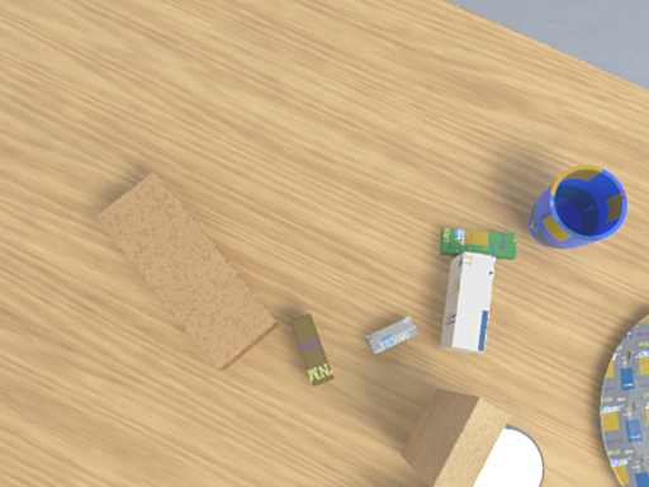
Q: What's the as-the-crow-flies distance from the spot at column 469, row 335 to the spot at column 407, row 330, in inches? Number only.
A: 3
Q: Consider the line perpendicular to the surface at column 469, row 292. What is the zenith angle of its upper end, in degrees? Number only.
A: 0
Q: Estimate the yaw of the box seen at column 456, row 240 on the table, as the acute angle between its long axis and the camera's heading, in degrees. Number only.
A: 89
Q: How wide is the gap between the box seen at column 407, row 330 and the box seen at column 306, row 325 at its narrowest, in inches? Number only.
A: 2
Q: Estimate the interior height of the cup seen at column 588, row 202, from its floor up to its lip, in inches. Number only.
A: 4
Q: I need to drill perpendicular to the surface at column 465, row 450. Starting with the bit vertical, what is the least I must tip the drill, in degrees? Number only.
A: 0
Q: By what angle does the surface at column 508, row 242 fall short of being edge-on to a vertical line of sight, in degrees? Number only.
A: 90
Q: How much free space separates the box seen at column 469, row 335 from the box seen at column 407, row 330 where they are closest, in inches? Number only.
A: 1
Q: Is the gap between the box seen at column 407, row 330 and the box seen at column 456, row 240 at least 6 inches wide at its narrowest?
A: No
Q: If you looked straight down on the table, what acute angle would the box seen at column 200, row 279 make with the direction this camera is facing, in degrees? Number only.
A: 43
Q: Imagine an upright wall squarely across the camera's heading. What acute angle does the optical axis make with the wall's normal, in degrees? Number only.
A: 80
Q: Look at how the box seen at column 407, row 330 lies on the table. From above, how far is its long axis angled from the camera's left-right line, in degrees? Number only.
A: 25
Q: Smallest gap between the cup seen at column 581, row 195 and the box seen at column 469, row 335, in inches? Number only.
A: 2
